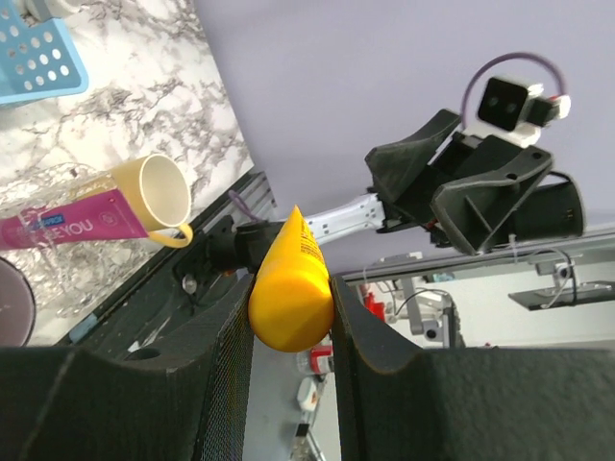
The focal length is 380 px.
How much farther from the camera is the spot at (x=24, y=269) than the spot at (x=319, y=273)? 22.5 cm
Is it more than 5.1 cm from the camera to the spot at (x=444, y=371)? no
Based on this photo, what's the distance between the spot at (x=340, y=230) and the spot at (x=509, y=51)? 45.3 cm
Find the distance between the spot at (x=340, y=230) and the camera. 61.3 cm
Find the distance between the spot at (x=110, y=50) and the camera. 50.8 cm
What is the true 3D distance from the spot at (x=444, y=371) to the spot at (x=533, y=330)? 362.9 cm
